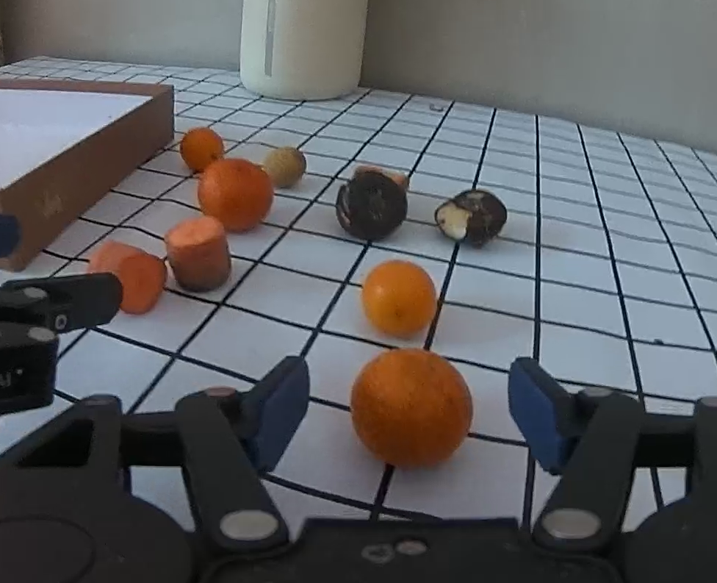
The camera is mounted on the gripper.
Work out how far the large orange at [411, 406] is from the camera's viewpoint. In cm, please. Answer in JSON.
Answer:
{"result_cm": 16.3}
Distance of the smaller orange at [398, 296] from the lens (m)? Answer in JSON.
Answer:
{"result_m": 0.223}
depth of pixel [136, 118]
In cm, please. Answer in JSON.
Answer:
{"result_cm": 34.8}
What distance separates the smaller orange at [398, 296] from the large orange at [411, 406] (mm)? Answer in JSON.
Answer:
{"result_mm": 68}
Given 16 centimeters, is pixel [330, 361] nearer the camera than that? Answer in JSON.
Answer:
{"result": false}
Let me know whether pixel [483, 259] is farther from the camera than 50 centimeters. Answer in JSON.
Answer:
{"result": false}
